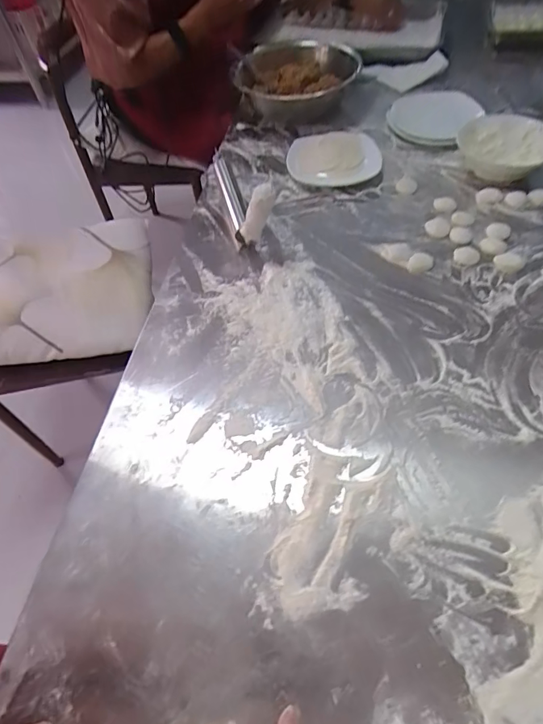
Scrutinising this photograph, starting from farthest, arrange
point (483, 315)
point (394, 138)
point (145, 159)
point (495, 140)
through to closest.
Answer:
1. point (145, 159)
2. point (394, 138)
3. point (495, 140)
4. point (483, 315)

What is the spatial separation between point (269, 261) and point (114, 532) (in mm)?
471

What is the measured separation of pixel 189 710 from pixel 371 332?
491 mm

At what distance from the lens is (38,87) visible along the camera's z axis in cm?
225.4

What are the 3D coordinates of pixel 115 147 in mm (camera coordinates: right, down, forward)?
(-443, -610, 1238)

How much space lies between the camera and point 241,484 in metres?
0.52

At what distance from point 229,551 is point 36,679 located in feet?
0.71

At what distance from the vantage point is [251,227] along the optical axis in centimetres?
70.0

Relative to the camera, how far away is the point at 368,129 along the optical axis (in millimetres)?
1003

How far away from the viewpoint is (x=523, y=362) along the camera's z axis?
23.19 inches

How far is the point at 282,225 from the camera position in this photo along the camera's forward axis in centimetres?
79.7

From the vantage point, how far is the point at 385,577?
44.7 centimetres

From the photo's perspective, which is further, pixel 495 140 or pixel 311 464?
pixel 495 140

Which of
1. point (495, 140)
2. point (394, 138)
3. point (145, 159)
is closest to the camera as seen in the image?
point (495, 140)

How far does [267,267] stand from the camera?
728mm

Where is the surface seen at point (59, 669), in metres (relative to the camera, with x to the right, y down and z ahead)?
(-0.209, 0.303, 0.429)

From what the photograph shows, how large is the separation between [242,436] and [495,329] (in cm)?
38.9

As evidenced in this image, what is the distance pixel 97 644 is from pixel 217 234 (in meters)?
0.64

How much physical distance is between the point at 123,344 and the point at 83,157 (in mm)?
758

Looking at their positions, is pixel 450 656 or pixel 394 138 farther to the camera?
pixel 394 138

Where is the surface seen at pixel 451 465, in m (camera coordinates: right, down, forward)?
(0.212, 0.122, 0.512)

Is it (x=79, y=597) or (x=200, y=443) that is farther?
(x=200, y=443)

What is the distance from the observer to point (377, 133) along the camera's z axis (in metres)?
0.97
